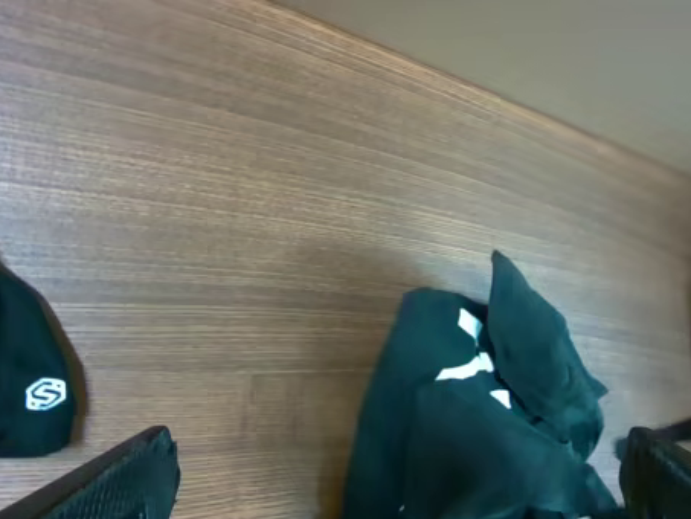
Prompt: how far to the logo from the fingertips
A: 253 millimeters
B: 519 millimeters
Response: A

